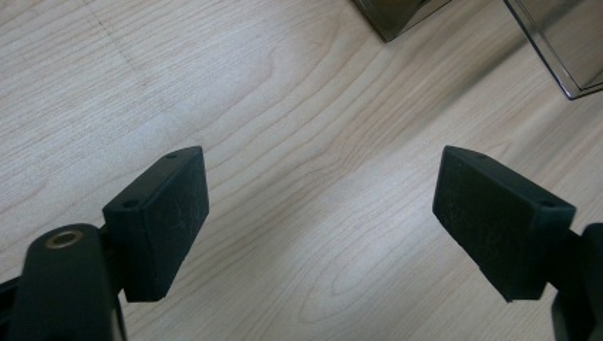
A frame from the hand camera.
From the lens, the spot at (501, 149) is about 0.20 m away.
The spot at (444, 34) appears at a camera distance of 0.21 m.
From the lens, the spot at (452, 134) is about 0.20 m away.
